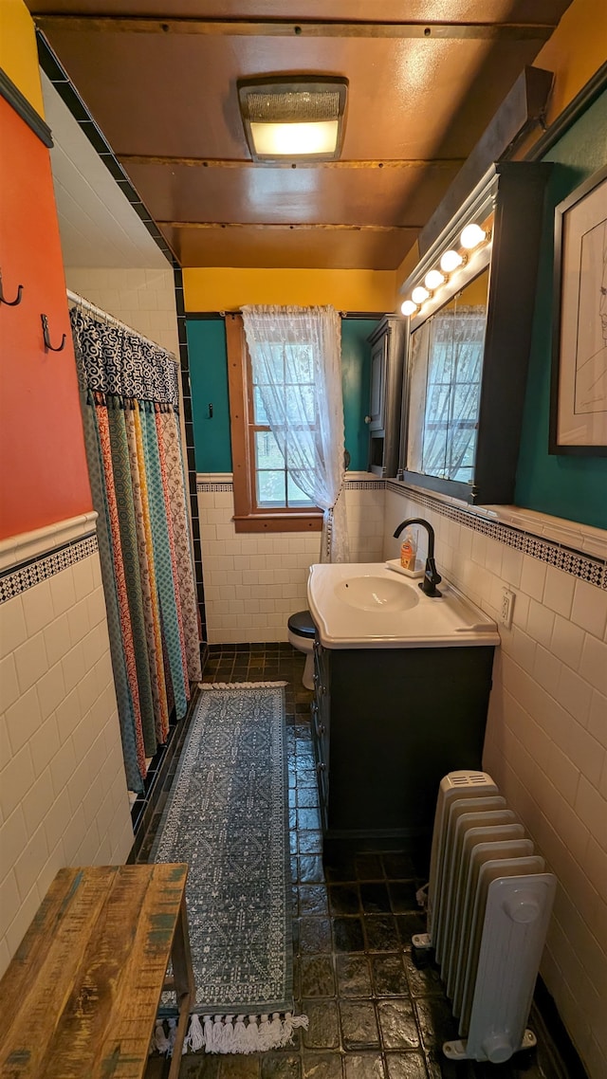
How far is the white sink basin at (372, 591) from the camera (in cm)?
186.9
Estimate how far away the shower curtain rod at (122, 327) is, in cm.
150.5
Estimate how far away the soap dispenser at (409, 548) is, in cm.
192.5
